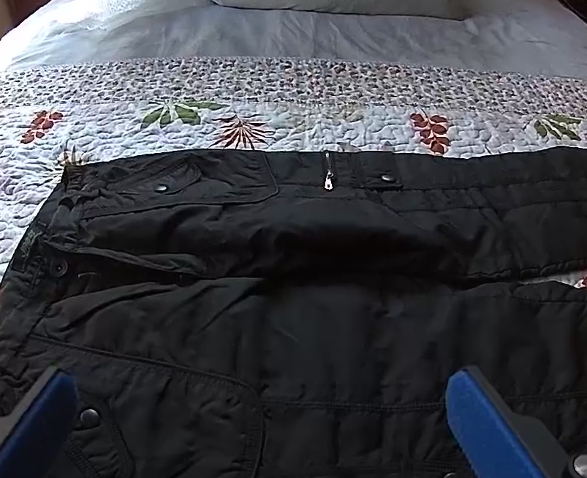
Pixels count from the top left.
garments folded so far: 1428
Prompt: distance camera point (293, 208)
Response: About 16.7 inches.

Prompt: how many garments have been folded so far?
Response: 1428 garments have been folded so far.

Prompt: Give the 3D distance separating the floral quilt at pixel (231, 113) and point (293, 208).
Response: The distance is about 11.5 inches.

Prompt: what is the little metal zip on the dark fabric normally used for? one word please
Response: fastening

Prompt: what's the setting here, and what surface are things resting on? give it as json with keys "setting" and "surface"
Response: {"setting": "bedroom", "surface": "bed with a floral quilt"}

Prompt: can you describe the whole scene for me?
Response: a black jacket-like garment with snaps, stitched seams and a small zip is spread out over a white quilt with red and green floral prints. behind it there's some plain pale bedding. two blue gripper fingers poke in from the bottom corners.

